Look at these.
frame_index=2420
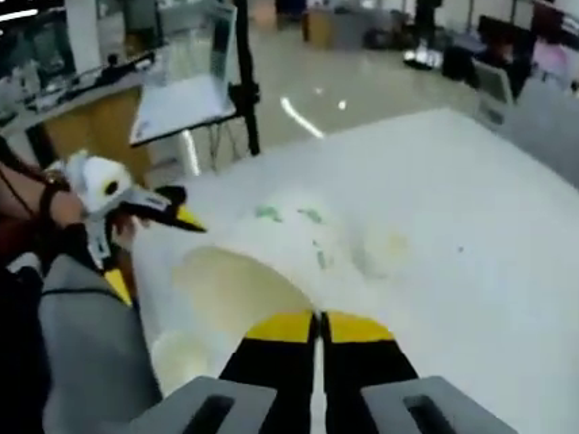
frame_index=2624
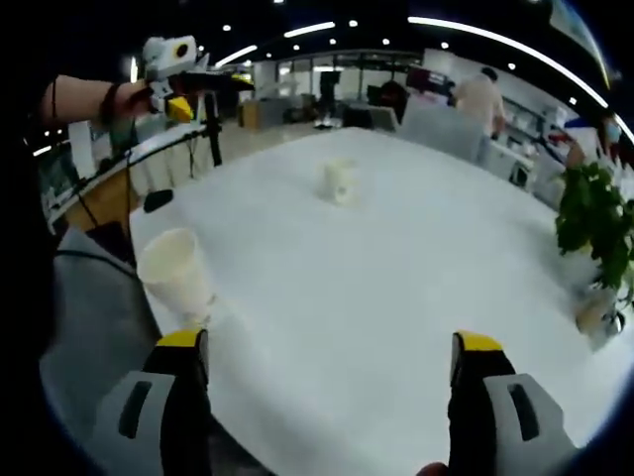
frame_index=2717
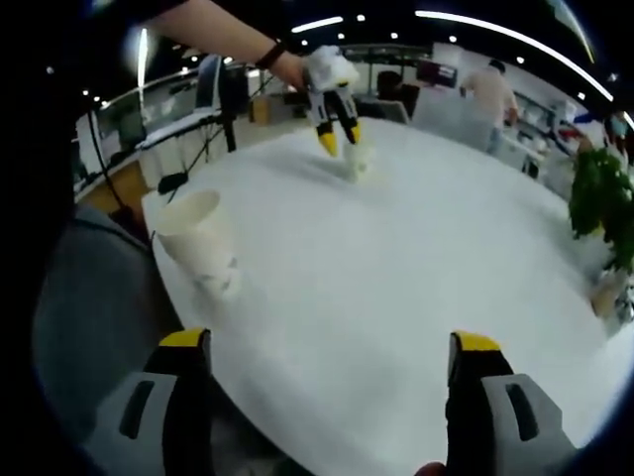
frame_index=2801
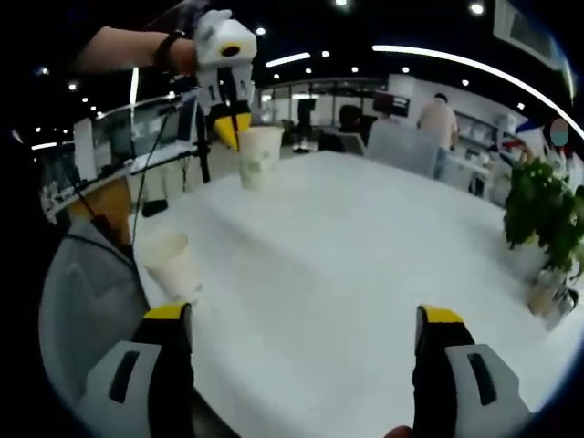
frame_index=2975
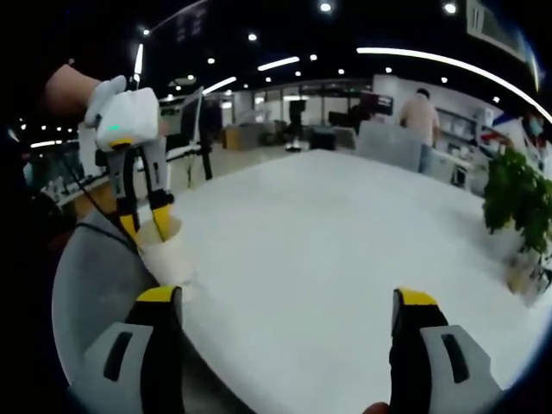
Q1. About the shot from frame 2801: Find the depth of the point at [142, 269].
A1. about 284 mm

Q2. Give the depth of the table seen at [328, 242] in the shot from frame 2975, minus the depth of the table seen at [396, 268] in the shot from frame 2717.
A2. 120 mm

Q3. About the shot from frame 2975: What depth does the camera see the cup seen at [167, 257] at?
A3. about 183 mm

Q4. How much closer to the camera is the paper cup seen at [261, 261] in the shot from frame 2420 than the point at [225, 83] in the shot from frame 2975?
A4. 4609 mm

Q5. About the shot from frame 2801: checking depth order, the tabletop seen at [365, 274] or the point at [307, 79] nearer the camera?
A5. the tabletop seen at [365, 274]

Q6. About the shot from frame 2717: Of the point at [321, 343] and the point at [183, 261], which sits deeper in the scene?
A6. the point at [321, 343]

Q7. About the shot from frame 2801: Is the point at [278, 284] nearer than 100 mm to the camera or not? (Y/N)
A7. N

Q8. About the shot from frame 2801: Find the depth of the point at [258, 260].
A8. about 338 mm

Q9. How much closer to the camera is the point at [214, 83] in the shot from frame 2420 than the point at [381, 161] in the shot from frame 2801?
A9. 354 mm

